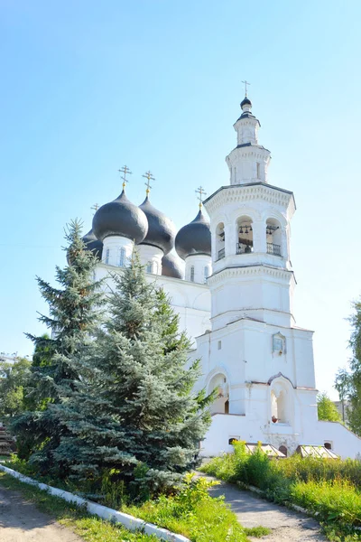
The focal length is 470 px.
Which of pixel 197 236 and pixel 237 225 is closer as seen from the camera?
pixel 237 225

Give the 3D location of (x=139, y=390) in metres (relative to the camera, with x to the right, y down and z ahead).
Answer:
(-0.68, 1.99, 7.84)

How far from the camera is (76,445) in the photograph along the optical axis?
799 centimetres

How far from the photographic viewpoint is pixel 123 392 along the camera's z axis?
8109 mm

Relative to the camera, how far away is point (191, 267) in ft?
96.5

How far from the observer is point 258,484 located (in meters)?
8.63

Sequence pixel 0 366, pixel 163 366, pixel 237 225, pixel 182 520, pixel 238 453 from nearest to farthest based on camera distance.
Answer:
pixel 182 520 < pixel 163 366 < pixel 238 453 < pixel 237 225 < pixel 0 366

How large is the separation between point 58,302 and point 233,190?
10528mm

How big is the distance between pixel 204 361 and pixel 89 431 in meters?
12.0

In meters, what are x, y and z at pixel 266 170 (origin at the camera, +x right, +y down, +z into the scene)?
(3.86, -4.51, 21.12)

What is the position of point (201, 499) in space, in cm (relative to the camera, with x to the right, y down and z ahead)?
(30, 324, 667)

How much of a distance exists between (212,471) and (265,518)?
4189 mm

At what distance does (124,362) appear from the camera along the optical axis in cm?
766

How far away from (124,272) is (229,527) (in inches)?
201

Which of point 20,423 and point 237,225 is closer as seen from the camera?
point 20,423

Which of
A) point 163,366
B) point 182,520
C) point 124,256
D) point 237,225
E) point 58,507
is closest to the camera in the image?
point 182,520

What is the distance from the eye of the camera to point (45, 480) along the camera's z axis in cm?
918

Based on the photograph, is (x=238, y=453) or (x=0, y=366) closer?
(x=238, y=453)

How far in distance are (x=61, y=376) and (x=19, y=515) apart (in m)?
4.59

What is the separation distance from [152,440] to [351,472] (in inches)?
137

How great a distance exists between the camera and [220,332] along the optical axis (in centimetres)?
1850

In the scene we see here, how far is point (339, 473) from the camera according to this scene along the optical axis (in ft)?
26.7

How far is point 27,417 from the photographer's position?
1058 centimetres
